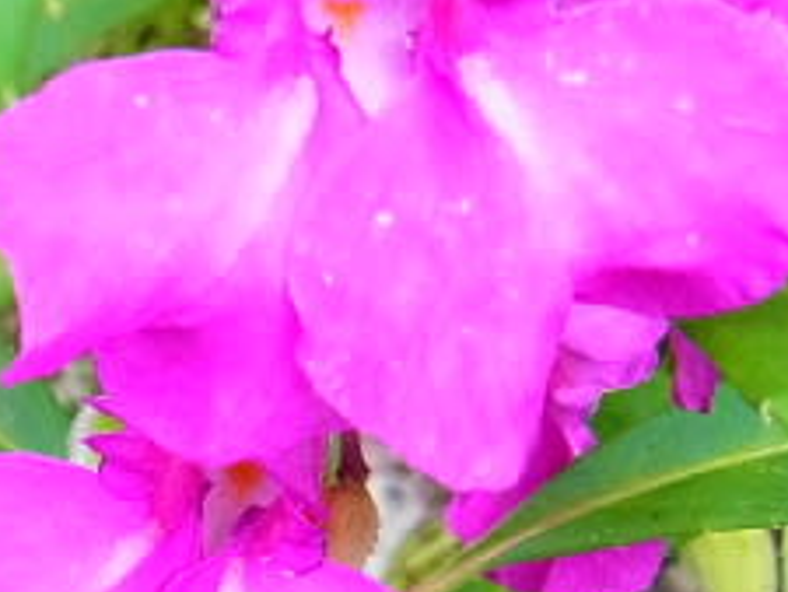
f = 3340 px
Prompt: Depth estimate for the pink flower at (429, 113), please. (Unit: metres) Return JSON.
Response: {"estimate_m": 0.164}

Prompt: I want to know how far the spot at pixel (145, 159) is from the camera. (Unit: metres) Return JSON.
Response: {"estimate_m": 0.159}

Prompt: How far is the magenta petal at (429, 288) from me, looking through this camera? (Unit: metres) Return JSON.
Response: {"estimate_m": 0.159}

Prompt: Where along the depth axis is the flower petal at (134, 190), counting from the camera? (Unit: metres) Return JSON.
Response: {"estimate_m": 0.158}

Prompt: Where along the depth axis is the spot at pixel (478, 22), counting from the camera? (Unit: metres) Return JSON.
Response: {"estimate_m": 0.169}

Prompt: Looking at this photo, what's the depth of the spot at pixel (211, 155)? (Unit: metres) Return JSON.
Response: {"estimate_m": 0.160}

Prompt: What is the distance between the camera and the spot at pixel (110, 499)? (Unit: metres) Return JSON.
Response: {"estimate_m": 0.191}

